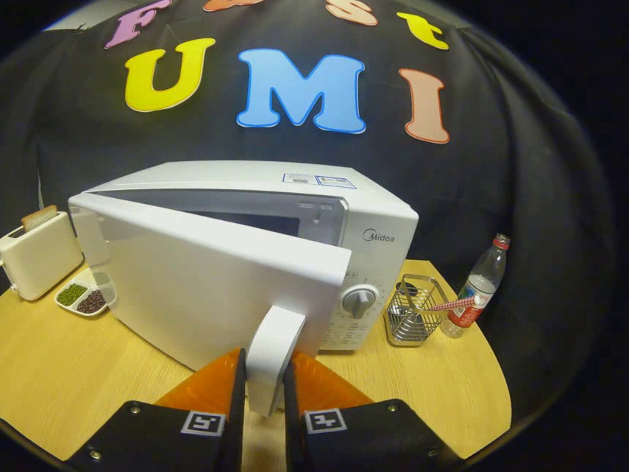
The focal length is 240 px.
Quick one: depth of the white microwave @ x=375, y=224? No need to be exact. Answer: 8 in
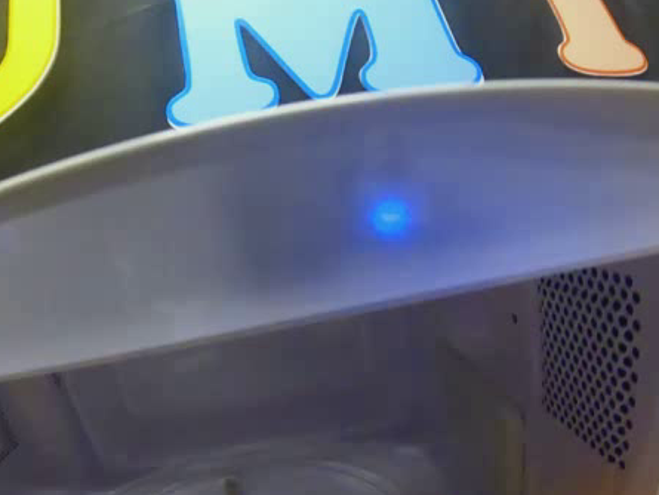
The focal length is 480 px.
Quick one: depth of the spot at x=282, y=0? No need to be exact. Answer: 19 in
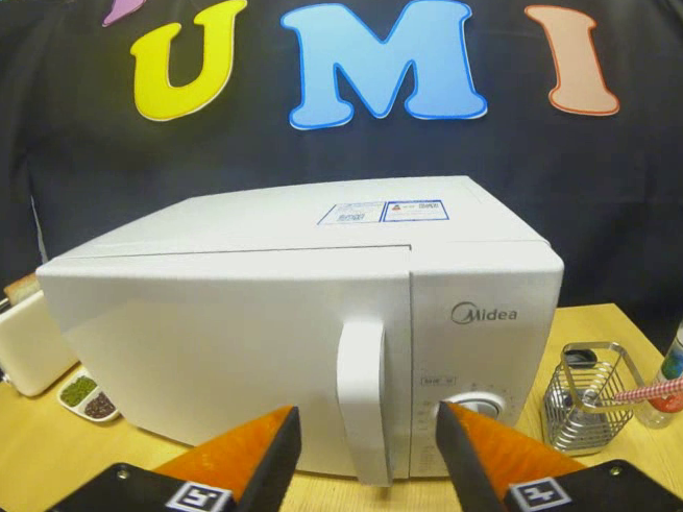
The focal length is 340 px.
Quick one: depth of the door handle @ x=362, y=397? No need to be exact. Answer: 5 in
